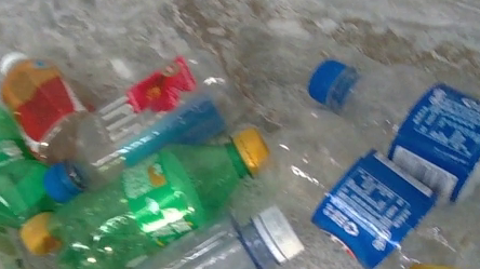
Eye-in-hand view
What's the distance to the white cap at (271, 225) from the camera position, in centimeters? 24.7 centimeters
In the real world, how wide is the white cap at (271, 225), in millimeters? 17 millimeters
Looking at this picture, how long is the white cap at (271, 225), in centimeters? 3.1 centimeters
